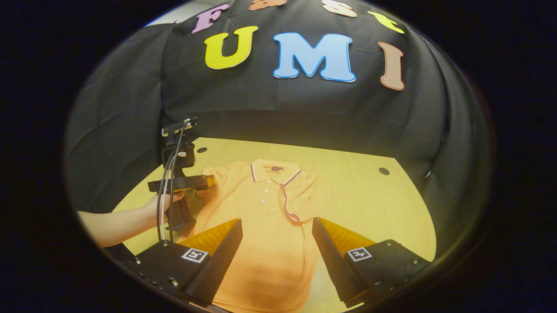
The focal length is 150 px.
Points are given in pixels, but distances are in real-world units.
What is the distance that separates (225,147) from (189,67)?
0.626 meters

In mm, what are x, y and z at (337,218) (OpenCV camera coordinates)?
(150, 177, 307)

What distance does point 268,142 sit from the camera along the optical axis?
0.685m

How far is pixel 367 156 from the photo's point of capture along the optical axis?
1.882 ft

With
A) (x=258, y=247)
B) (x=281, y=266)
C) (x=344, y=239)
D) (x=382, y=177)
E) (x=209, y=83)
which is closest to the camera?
(x=344, y=239)

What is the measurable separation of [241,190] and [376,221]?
15.64 inches

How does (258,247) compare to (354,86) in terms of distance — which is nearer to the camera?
(258,247)

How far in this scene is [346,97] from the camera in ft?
1.646

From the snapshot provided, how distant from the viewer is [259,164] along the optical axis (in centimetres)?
50.2

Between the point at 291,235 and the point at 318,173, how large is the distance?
0.873 feet

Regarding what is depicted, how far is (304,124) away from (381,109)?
377 mm

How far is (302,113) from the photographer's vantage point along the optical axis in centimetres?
58.5

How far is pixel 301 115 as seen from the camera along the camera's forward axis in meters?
0.591

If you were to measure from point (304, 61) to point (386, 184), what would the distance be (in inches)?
25.26

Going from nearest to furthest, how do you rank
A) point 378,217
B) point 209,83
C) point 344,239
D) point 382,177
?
1. point 344,239
2. point 378,217
3. point 382,177
4. point 209,83

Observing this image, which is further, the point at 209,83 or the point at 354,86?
the point at 209,83

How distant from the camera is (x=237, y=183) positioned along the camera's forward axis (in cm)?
40.6

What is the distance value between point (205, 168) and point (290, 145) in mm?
387

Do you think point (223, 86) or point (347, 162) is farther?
point (223, 86)

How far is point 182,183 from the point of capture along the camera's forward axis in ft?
0.676

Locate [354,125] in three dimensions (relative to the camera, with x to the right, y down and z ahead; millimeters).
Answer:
(335, -156, 555)

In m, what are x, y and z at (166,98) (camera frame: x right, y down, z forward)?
(-0.777, -0.465, 0.676)

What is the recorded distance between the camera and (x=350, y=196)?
0.370 meters
